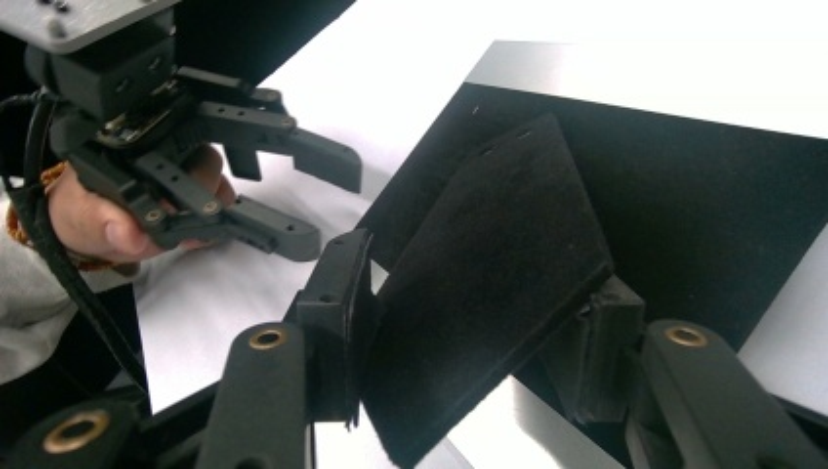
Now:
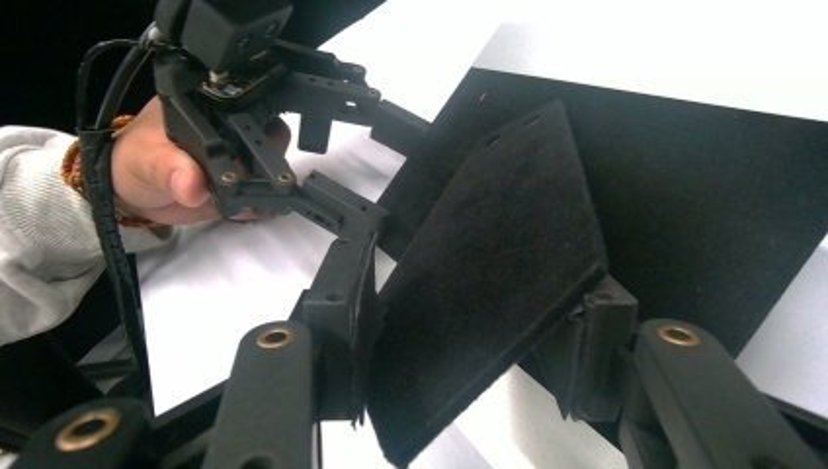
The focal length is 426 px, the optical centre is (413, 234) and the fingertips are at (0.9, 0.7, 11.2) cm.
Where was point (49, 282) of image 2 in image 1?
[21, 327]
